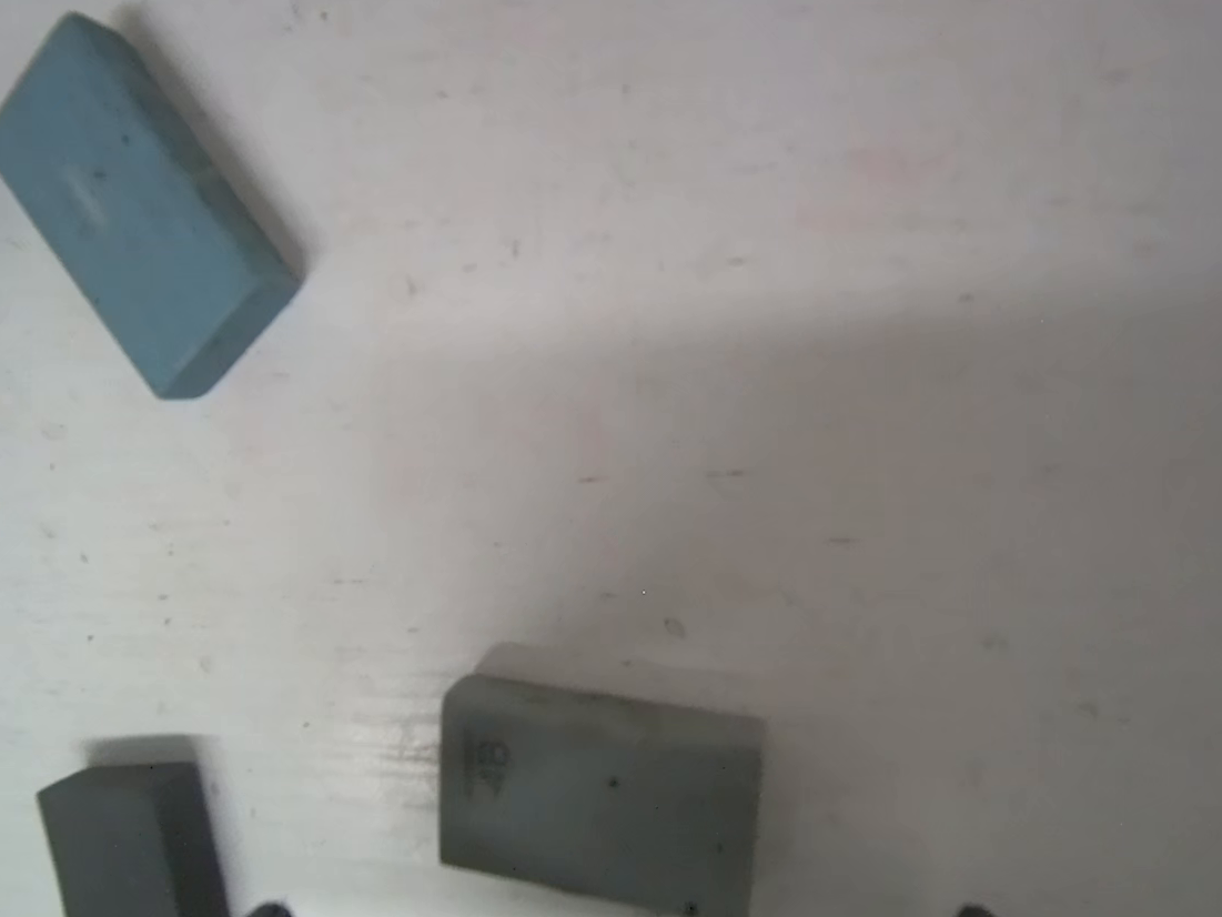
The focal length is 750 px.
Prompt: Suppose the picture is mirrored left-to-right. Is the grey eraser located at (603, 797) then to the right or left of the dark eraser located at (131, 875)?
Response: left

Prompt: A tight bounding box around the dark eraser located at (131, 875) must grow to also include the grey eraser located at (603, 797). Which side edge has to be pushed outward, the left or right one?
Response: right

